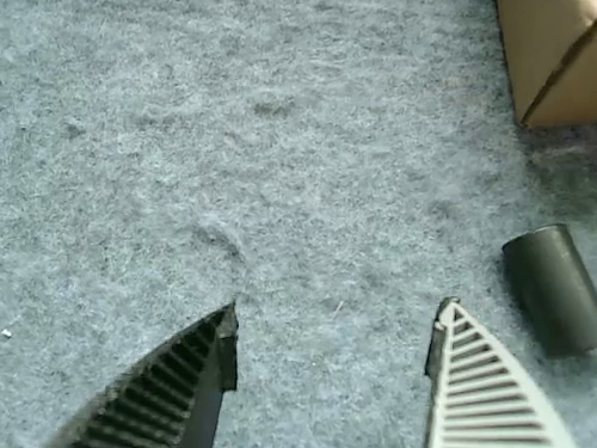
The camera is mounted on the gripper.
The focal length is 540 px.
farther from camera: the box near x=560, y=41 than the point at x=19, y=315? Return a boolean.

False

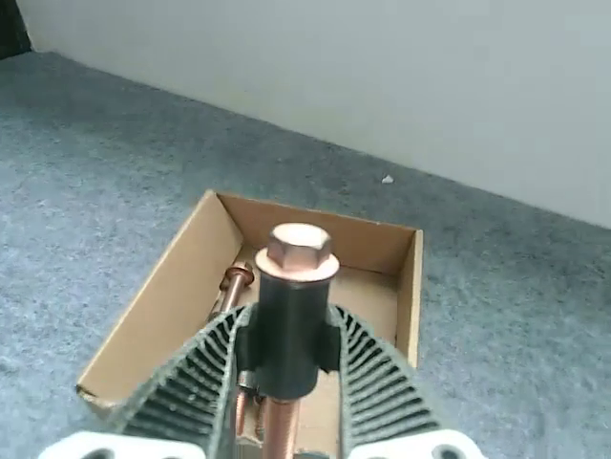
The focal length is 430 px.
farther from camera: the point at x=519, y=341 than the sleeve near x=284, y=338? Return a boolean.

True

